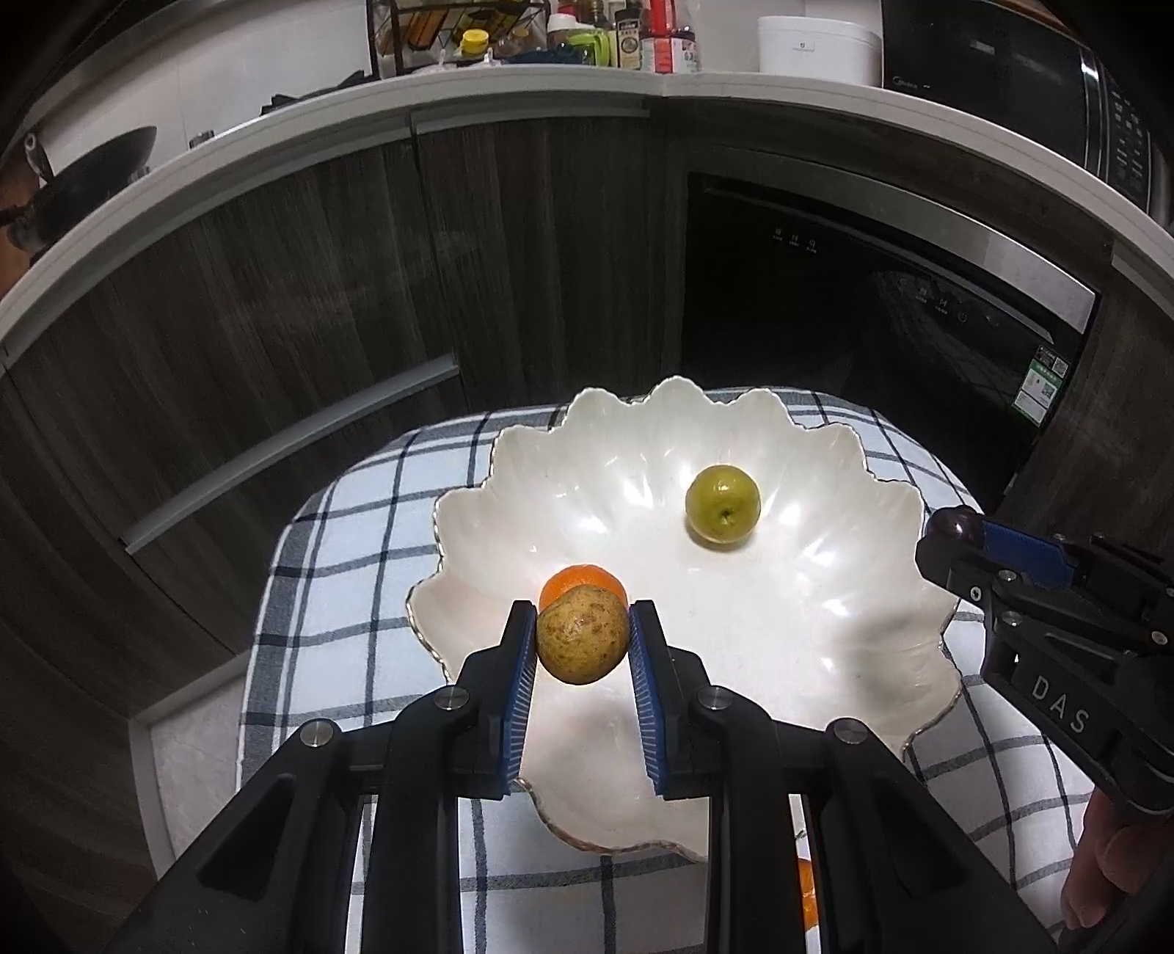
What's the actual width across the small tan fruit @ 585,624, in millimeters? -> 26 millimeters.
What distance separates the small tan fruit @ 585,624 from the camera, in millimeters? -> 106 millimeters.
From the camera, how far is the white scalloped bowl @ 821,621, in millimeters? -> 235 millimeters.
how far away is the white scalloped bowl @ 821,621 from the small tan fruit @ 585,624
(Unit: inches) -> 7.7 inches.
